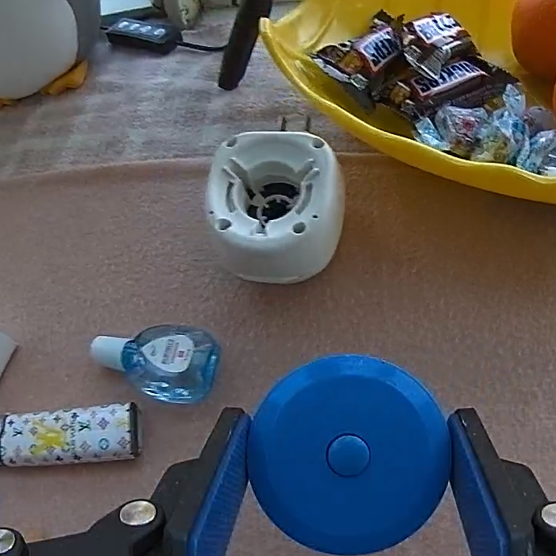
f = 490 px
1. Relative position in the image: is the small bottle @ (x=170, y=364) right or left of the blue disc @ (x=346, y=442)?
left
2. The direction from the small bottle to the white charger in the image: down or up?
up
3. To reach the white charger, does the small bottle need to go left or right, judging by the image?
right
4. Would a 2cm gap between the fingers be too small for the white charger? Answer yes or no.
yes
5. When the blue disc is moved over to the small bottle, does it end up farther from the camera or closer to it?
farther
